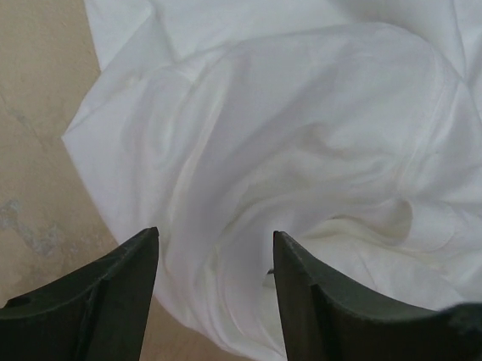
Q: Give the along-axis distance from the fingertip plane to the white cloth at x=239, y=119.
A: roughly 70 mm
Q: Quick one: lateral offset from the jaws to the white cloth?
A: 12 mm right
